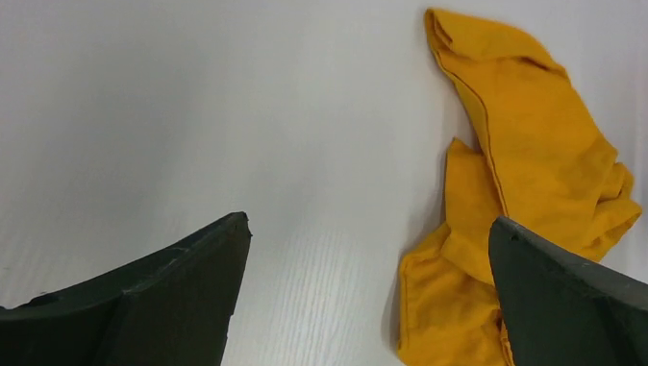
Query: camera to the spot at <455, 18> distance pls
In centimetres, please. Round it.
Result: 39 centimetres
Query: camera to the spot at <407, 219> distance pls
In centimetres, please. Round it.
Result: 35 centimetres
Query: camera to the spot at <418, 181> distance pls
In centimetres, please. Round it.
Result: 36 centimetres
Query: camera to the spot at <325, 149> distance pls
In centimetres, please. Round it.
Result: 33 centimetres
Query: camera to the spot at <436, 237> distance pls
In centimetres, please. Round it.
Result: 36 centimetres
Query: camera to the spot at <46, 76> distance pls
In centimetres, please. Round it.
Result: 26 centimetres
